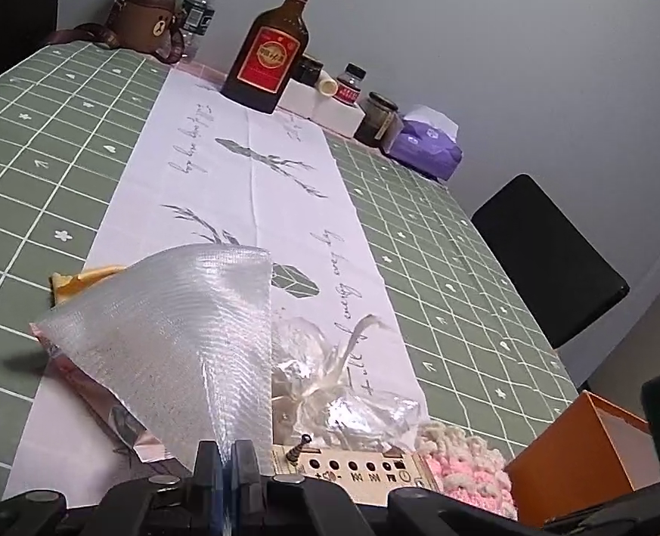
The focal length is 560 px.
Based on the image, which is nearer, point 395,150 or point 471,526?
point 471,526

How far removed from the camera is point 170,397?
0.15 m

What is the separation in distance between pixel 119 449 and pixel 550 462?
288 mm

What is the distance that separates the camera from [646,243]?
4.747ft

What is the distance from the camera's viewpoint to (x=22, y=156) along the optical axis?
1.480ft

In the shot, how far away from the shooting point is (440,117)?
1.15 metres

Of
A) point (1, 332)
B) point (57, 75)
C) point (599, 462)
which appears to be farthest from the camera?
point (57, 75)

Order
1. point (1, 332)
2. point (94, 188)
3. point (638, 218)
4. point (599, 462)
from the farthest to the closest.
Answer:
point (638, 218), point (94, 188), point (599, 462), point (1, 332)

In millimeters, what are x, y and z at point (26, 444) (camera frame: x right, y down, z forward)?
(-150, 88, 243)

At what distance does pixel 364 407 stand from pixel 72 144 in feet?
1.31

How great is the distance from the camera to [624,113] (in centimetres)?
122.4

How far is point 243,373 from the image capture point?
6.06 inches

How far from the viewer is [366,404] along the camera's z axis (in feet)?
1.07

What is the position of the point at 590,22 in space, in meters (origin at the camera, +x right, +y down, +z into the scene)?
(0.605, -0.554, 1.092)

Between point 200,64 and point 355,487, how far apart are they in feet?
3.16

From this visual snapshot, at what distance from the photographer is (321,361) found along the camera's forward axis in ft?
1.11

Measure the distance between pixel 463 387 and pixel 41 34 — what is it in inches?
30.64

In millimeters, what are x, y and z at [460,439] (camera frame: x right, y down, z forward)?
(94, 116, 375)

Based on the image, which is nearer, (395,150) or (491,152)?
(395,150)

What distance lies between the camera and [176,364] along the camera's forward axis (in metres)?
0.15

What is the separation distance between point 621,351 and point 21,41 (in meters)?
2.95

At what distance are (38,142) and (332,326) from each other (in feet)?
1.08

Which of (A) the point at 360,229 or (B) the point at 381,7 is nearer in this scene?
(A) the point at 360,229
